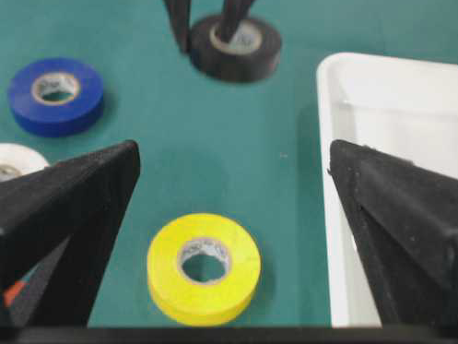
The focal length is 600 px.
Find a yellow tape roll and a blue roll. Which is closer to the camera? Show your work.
Yellow tape roll: pixel (212, 302), depth ~ 36.5 cm
Blue roll: pixel (54, 94), depth ~ 48.9 cm
Compare the depths: 36.5 < 48.9
Closer to the camera: yellow tape roll
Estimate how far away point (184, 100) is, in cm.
50.3
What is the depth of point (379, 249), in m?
0.126
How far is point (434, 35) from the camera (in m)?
0.614
